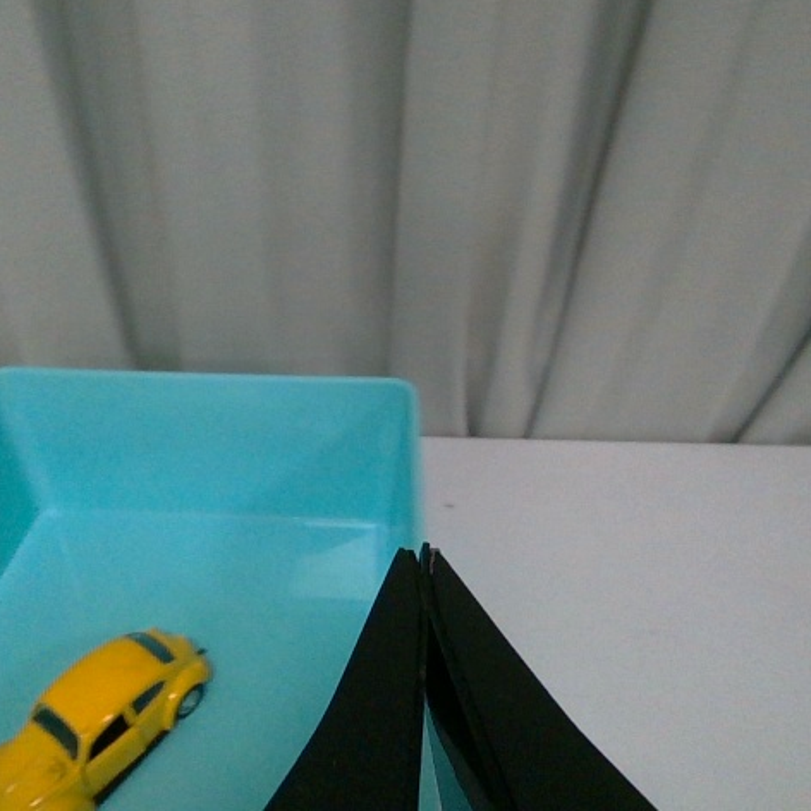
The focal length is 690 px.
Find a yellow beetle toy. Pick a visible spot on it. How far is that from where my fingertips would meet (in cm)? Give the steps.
Where the fingertips would meet: at (403, 553), depth ≈ 10.2 cm
Yellow beetle toy: at (91, 724), depth ≈ 26.6 cm
Ahead = object depth - fingertip depth = 26.6 - 10.2 = 16.4 cm
Right of the fingertips ≈ -10.7 cm
Down from the fingertips ≈ 10.2 cm
Distance = √(ahead² + right² + down²) = √(16.4² + (-10.7)² + 10.2²) = 22.1 cm
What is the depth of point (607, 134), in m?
0.359
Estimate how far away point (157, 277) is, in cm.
42.1
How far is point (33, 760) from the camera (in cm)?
26.2
